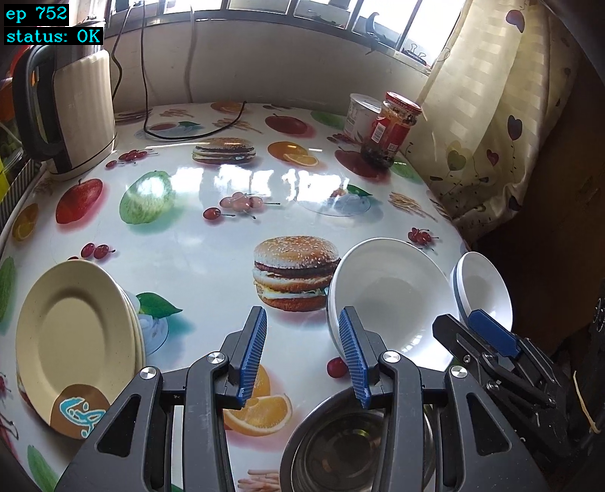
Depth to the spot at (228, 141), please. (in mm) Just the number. 327
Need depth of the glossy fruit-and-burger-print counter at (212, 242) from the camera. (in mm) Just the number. 219
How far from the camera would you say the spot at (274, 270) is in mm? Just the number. 220
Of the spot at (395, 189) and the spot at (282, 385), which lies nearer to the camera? spot at (282, 385)
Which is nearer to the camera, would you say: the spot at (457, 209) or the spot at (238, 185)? spot at (238, 185)
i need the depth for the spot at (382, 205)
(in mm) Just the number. 324
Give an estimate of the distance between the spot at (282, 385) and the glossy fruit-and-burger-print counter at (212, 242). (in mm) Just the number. 148
